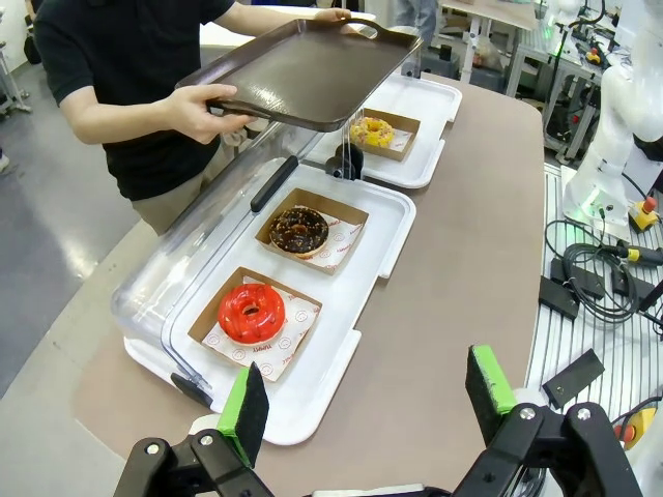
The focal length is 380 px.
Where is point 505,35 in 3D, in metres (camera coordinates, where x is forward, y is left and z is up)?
(3.225, -1.868, 2.326)

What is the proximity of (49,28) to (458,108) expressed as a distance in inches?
36.98

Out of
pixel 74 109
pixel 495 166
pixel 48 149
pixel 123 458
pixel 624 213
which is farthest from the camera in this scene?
pixel 48 149

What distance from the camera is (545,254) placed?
30.86 inches

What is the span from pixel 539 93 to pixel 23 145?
4.352m

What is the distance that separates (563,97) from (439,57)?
3.374 ft

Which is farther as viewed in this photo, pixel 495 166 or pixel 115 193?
pixel 115 193

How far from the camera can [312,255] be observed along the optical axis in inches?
22.79

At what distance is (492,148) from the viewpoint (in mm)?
787

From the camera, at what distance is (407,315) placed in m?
0.531

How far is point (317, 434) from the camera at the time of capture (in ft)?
1.400

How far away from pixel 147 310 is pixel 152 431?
0.195 metres

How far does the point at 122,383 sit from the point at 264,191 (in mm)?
341

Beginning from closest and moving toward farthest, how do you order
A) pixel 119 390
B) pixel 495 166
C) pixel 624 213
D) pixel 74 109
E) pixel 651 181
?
pixel 119 390 → pixel 74 109 → pixel 495 166 → pixel 624 213 → pixel 651 181

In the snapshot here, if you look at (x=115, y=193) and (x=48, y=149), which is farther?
(x=48, y=149)

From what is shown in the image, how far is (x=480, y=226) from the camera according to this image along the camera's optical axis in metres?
0.640

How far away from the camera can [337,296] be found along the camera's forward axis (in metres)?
0.541

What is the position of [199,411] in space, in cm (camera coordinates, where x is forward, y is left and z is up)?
(43.9, 17.0, -20.6)

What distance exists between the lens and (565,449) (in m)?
0.089

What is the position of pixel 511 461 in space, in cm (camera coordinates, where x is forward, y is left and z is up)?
(7.8, -4.7, -5.3)

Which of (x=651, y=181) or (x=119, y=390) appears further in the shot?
(x=651, y=181)

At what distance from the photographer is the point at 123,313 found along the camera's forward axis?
35.5 cm

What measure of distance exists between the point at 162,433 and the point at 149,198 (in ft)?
2.019
